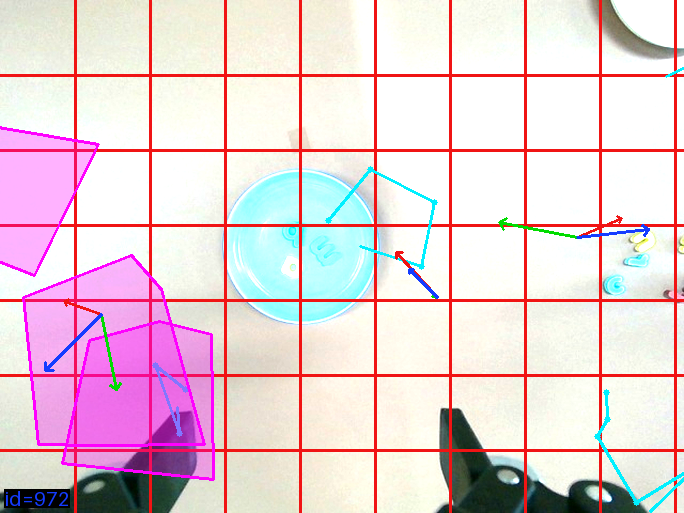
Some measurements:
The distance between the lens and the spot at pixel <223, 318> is 56.8 centimetres.
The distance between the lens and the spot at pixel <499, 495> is 9.7 centimetres.
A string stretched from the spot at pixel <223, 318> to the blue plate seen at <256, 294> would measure 6.6 centimetres.
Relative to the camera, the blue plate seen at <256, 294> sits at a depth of 54.7 centimetres.
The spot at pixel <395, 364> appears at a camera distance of 57.4 centimetres.
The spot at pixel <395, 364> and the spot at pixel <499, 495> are 48.7 centimetres apart.
